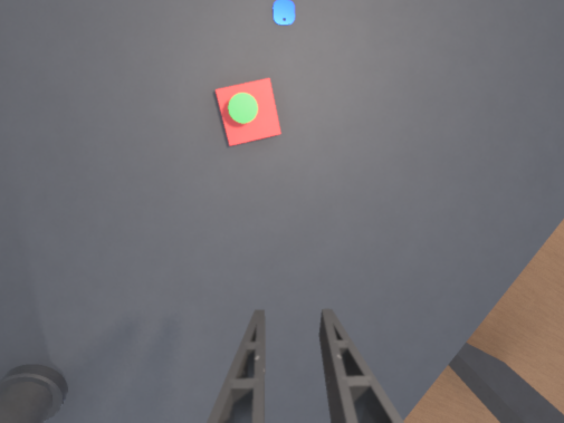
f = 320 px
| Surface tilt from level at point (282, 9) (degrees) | 0 |
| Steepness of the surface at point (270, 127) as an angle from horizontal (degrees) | 0 |
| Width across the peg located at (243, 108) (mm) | 33 |
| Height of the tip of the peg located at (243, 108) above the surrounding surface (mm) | 28 |
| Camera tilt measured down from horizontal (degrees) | 70 |
